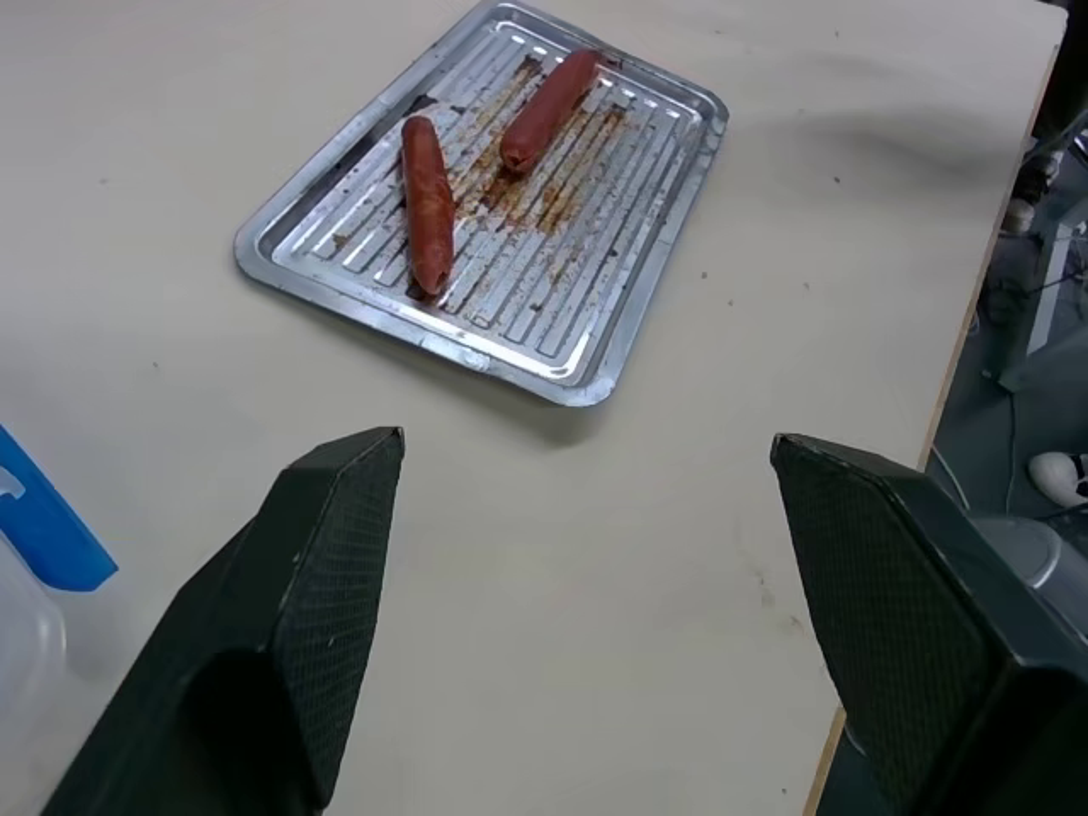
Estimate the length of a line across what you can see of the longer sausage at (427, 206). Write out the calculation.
Real size ≈ 1.8 cm
Endpoints: (405, 209), (454, 204)
Size in pixels = √((454 - 405)² + (209 - 204)²) = 49 px
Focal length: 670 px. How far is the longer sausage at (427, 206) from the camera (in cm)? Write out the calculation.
Distance = focal length × real size / size in pixels = 670 × 1.8 / 49 = 24.6 cm
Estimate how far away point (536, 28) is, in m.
0.338
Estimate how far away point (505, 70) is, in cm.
31.4
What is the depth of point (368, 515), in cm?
8.3
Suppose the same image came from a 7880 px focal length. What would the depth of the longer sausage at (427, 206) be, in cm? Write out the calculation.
Distance = focal length × real size / size in pixels = 7880 × 1.8 / 49 = 289.5 cm
